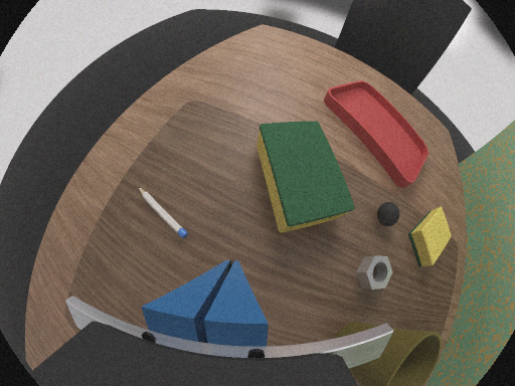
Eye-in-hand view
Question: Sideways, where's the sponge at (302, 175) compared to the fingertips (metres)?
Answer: 0.062 m to the right

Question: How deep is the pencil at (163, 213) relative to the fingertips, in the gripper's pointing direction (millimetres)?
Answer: 45 mm

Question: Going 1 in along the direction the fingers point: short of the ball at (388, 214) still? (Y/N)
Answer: Y

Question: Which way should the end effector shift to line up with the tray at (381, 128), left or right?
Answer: right

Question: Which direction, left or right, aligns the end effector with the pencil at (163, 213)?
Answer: left

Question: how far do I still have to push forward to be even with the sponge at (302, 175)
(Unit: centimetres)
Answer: 3.8 cm

